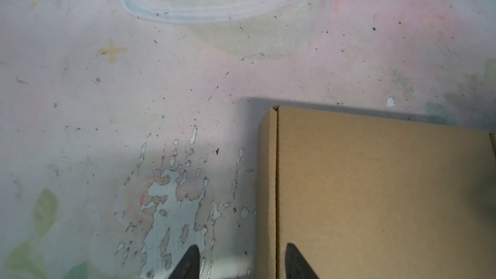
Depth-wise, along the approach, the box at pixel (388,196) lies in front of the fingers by 4.5 centimeters.
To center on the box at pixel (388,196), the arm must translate right.
